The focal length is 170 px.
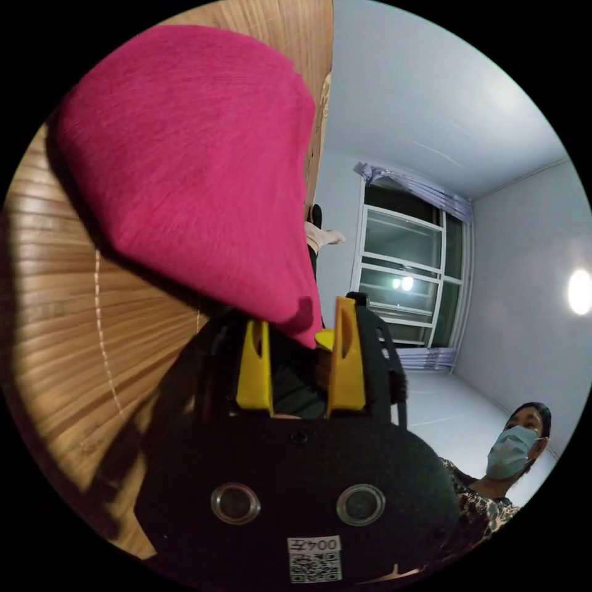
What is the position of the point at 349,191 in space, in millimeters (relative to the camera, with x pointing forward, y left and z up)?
(2164, -744, 1600)

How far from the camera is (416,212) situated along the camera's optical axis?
227.4 cm

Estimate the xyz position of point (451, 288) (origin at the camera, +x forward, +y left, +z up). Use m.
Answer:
(2.361, -2.715, 0.230)

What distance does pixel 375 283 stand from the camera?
2452 millimetres

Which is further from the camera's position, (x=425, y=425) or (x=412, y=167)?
(x=412, y=167)

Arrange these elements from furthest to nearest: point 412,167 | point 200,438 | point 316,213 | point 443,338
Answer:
point 443,338 → point 412,167 → point 316,213 → point 200,438

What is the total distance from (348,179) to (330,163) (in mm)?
377

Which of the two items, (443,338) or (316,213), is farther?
(443,338)

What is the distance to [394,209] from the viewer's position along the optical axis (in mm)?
2294

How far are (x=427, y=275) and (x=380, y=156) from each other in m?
2.089

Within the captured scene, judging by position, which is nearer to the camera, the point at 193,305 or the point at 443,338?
the point at 193,305

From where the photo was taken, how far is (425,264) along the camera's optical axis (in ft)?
7.697

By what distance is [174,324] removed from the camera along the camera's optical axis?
3.60 inches

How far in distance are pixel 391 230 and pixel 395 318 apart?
1.383m

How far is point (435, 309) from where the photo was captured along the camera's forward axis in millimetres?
2378

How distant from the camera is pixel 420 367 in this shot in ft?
7.621

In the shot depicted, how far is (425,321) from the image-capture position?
245.2cm

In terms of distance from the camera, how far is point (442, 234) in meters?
2.194

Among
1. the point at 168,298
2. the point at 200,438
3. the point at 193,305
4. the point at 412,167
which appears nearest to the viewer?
the point at 200,438

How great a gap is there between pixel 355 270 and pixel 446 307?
1944 mm

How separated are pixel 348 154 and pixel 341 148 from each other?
144 millimetres

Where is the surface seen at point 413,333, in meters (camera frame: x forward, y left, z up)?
(2.515, -1.939, -0.527)

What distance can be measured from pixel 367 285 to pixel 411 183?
188.4cm
